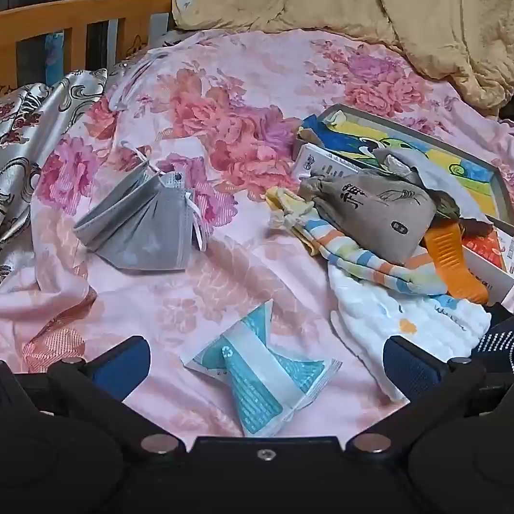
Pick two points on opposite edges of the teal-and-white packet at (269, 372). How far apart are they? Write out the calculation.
Actual size ~ 6.9 cm
Opposite edges: (229, 326), (302, 409)
Apparent size = sqrt((302 - 229)**2 + (409 - 326)**2) = 111 px
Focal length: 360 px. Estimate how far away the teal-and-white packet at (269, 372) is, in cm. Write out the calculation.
Depth = focal length * actual size / apparent size = 360 * 6.9 / 111 = 22.4 cm
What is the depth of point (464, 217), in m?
0.334
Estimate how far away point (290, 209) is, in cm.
33.0
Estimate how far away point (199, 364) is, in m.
0.230
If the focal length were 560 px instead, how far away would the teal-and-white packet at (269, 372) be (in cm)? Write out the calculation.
Depth = focal length * actual size / apparent size = 560 * 6.9 / 111 = 34.8 cm
